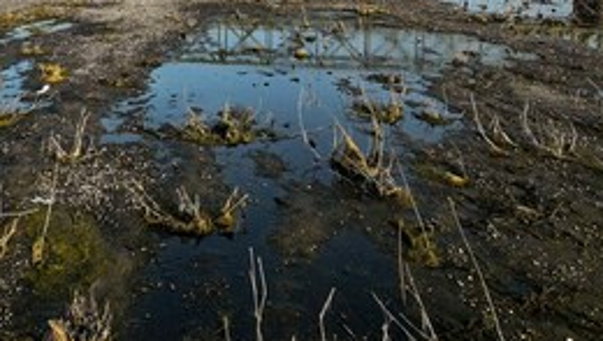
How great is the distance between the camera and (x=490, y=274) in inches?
192

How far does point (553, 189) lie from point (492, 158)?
784mm

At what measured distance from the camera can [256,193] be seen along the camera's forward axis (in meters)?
5.96

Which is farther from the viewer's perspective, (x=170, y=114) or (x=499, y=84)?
(x=499, y=84)

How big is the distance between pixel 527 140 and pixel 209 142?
3109 mm

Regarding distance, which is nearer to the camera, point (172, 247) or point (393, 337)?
point (393, 337)

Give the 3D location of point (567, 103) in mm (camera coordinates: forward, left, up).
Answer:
(9130, -3056, 856)

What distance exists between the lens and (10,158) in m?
6.12

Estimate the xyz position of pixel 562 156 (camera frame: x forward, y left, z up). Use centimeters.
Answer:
(701, -228, 17)

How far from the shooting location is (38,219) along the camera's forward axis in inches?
196

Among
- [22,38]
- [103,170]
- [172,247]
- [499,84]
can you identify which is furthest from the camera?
[22,38]

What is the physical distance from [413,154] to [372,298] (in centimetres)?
279

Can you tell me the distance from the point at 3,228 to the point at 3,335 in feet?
4.49

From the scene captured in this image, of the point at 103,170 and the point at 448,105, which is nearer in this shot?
the point at 103,170

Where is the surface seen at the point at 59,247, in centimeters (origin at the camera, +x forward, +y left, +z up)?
(466, 171, -56)

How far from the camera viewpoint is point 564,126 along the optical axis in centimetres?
809

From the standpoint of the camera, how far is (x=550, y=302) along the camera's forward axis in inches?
181

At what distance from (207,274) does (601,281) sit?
2436mm

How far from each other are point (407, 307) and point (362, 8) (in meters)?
13.2

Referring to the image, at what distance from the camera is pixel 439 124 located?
26.3ft

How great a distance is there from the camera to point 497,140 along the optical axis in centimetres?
743

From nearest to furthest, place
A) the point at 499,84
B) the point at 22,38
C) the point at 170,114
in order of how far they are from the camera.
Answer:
the point at 170,114 → the point at 499,84 → the point at 22,38

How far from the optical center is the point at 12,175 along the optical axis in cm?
574
